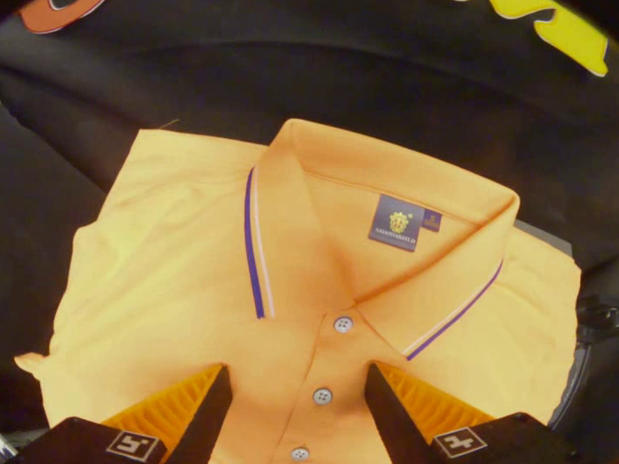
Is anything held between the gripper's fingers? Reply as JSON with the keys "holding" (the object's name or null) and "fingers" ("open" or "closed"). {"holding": null, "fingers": "open"}
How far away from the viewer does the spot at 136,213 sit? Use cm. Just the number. 17.2
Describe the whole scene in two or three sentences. A yellow-orange polo shirt lies on a black surface, with striped collar edges and a dark label inside the neck. Two gripper fingers with orange ribbed inner sides come in from the bottom of the view. Parts of a red-orange shape and a yellow shape show at the top edge.
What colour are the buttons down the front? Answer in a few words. Pale grey or white
